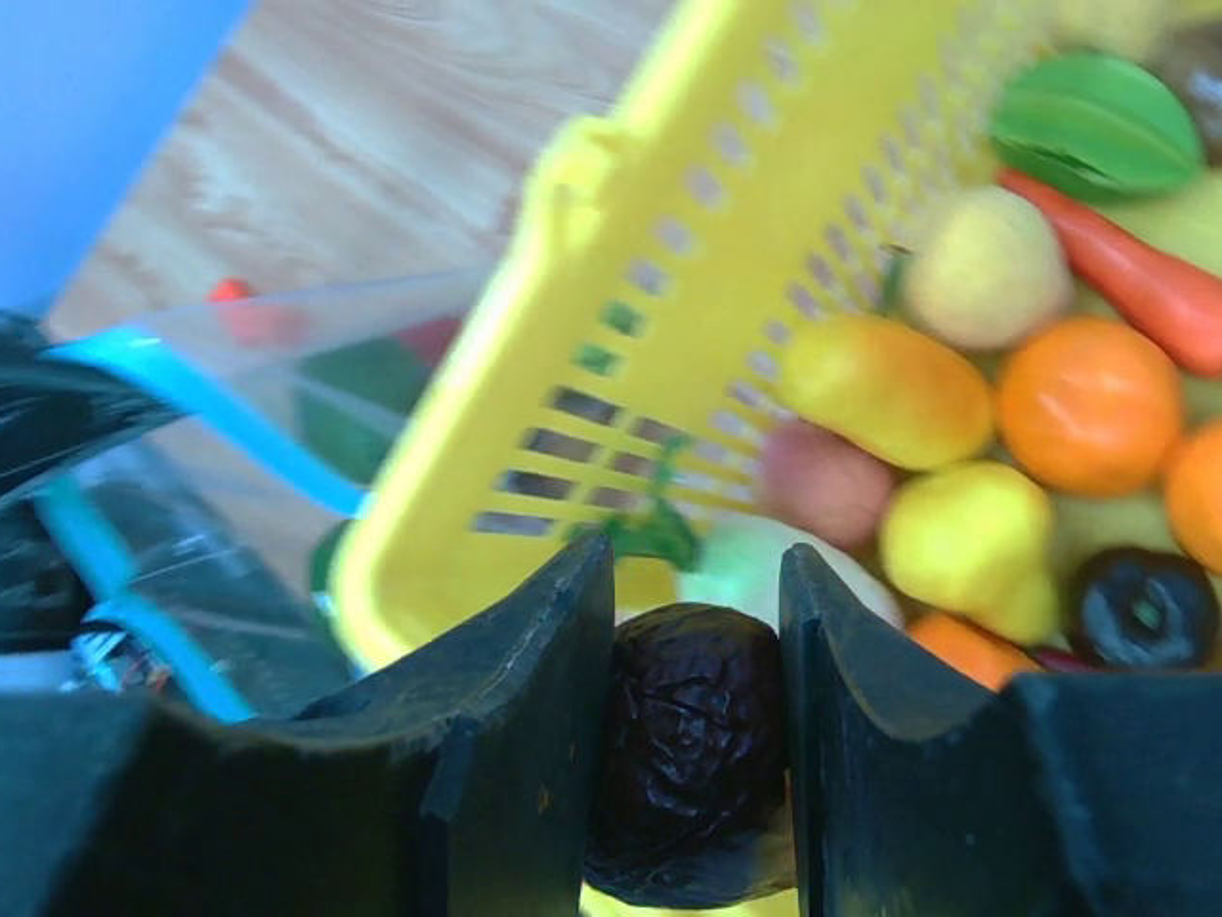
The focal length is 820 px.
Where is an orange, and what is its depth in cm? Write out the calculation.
Location: (1089, 390)
Endpoints: (1091, 316), (1091, 495)
Span in pixels = 495 - 316 = 179 px
Actual span ≈ 7.8 cm
Depth = focal length * actual span / span in pixels = 820 * 7.8 / 179 = 35.7 cm
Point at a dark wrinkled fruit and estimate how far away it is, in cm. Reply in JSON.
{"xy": [688, 849], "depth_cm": 12.1}
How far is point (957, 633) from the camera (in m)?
0.35
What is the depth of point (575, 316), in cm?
24.3
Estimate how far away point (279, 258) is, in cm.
57.9
